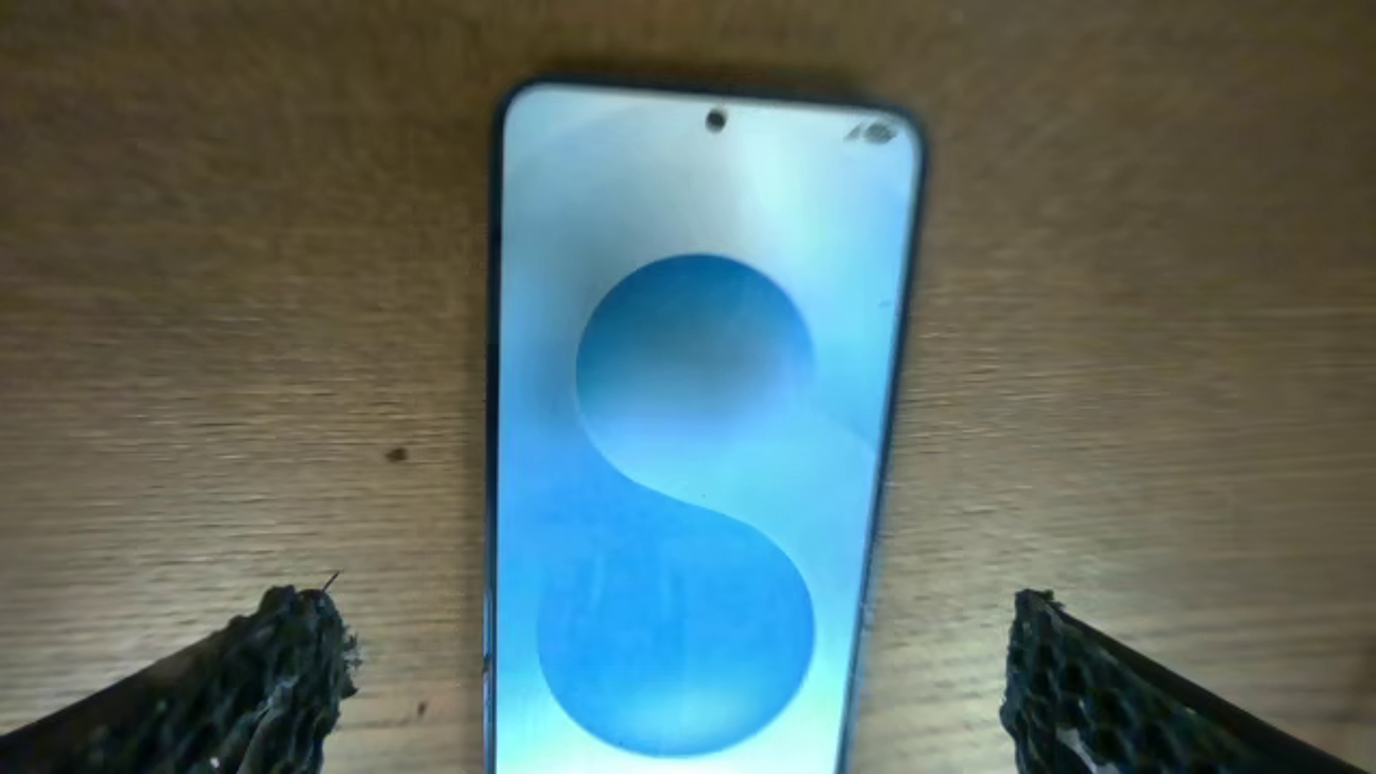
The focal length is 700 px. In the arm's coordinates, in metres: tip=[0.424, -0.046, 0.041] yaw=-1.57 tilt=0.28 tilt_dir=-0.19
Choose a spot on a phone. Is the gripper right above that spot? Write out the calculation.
Phone: pixel (704, 213)
Spot straight below the gripper: (672, 528)
Offset right in the picture: about 0.005 m
Offset up in the picture: about 0.059 m
Picture right, in the arm's axes = (cos(yaw), sin(yaw)) = (cos(-1.57), sin(-1.57)) = (0.001, -1.000)
Picture up, in the arm's axes = (-sin(yaw), cos(yaw)) = (1.000, 0.001)
Move = offset right * picture right + offset up * picture up = 0.005 * (0.001, -1.000) + 0.059 * (1.000, 0.001) = (0.059, -0.005) m
New position = tip + move = (0.424, -0.046) + (0.059, -0.005) = (0.483, -0.051) m
Length of the move = sqrt(0.059^2 + (-0.005)^2) = 0.059 m
Lined up (within 0.02 m)? 0.059 >= 0.02, so no
